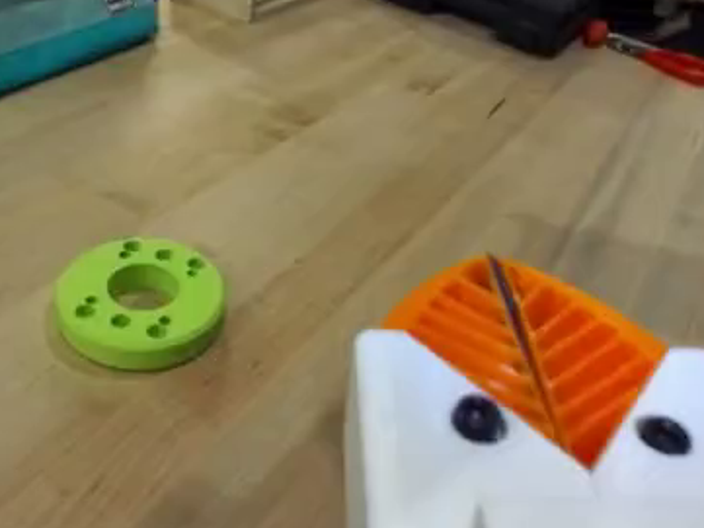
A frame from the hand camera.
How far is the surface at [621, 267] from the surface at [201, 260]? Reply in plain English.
I get 0.297 m.

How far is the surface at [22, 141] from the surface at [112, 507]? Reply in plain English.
I get 0.310 m.

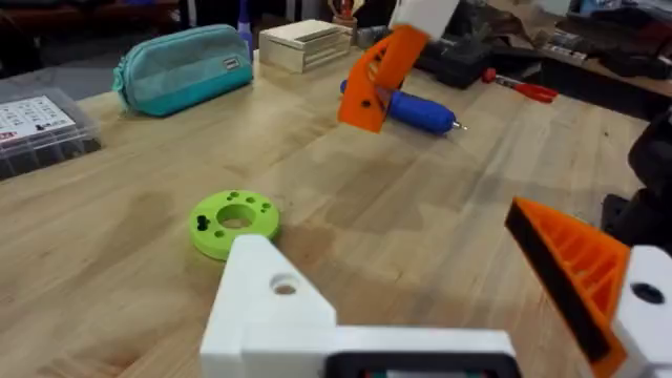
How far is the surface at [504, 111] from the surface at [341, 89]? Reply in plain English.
I get 0.321 m.

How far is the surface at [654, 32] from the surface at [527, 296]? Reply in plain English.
I get 1.466 m.

